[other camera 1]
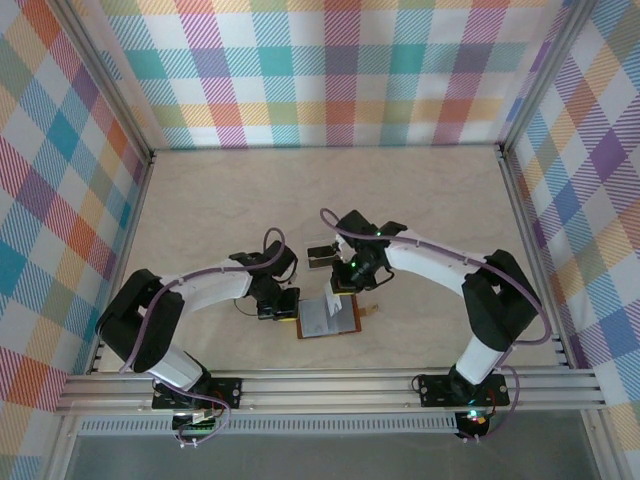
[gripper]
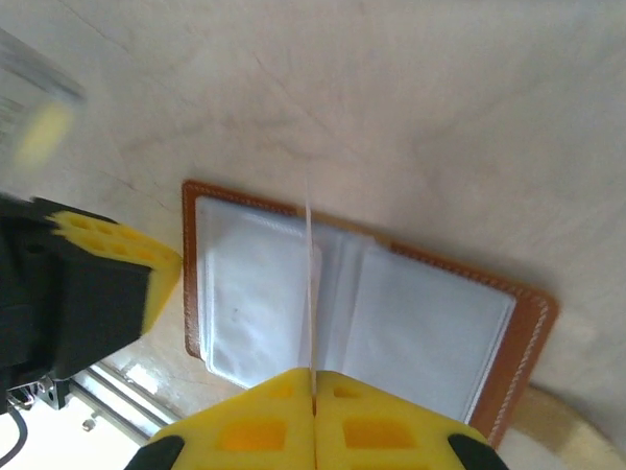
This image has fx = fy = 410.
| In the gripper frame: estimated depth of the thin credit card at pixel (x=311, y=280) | 16.5 cm |
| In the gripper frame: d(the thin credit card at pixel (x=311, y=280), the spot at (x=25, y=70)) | 11.5 cm |
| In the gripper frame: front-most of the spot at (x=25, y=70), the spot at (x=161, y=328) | the spot at (x=25, y=70) |
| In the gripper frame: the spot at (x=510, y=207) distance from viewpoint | 13.4 cm |
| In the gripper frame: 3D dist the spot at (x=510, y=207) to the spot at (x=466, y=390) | 7.7 cm |
